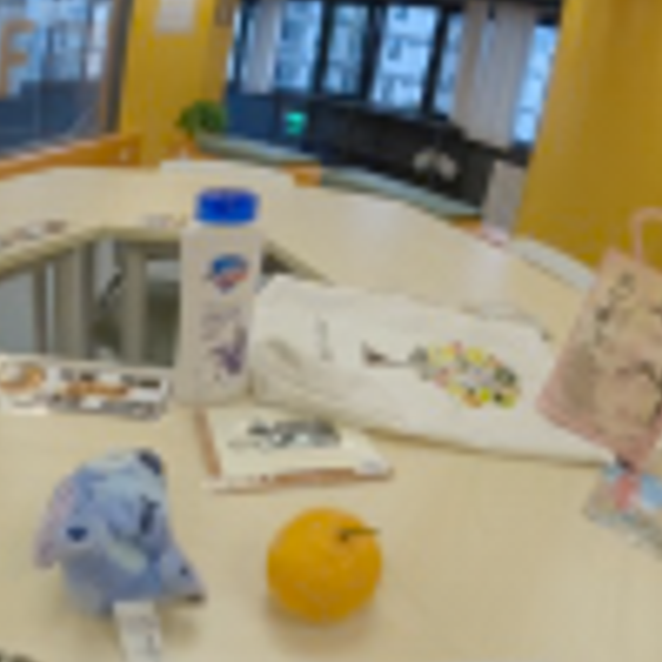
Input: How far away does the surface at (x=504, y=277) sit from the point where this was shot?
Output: approx. 114.4cm
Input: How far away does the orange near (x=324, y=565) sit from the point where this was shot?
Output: approx. 32.8cm
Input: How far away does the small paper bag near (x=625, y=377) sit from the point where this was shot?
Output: approx. 59.4cm
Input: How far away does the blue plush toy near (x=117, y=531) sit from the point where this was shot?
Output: approx. 31.1cm
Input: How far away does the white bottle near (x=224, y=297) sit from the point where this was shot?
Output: approx. 52.0cm
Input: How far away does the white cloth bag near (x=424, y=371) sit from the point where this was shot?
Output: approx. 68.6cm
